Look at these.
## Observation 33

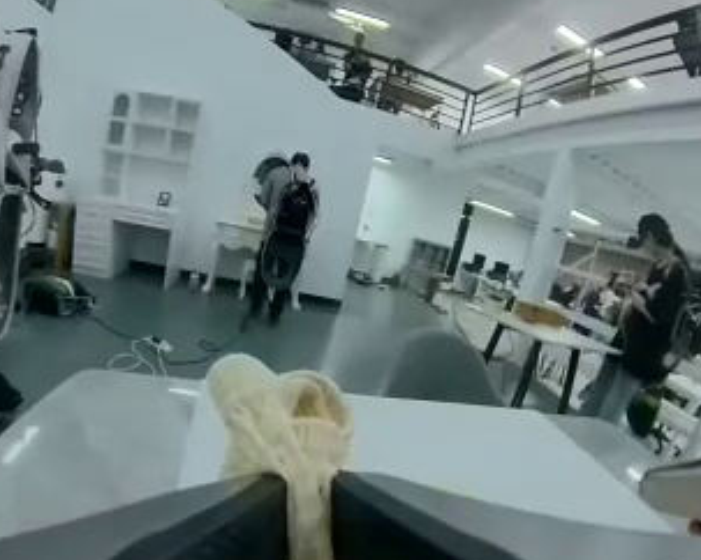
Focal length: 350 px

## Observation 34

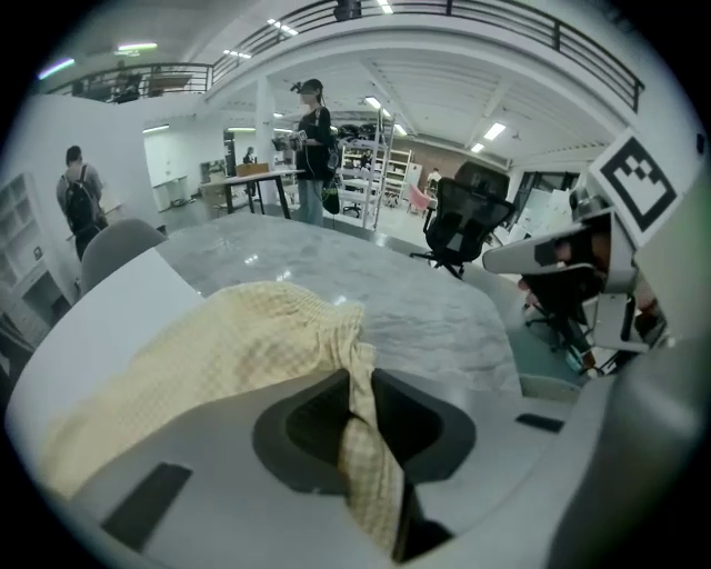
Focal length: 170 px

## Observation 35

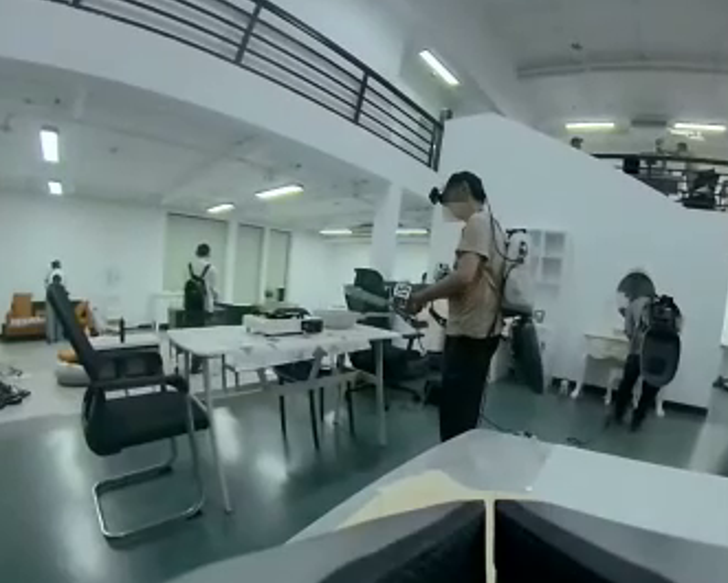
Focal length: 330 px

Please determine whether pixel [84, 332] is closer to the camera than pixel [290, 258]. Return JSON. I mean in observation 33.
{"result": true}
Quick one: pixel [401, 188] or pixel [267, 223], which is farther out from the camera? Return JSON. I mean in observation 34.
{"result": "pixel [401, 188]"}
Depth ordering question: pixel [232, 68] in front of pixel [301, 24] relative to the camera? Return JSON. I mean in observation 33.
{"result": true}
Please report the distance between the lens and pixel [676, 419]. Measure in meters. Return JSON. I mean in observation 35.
{"result_m": 2.15}
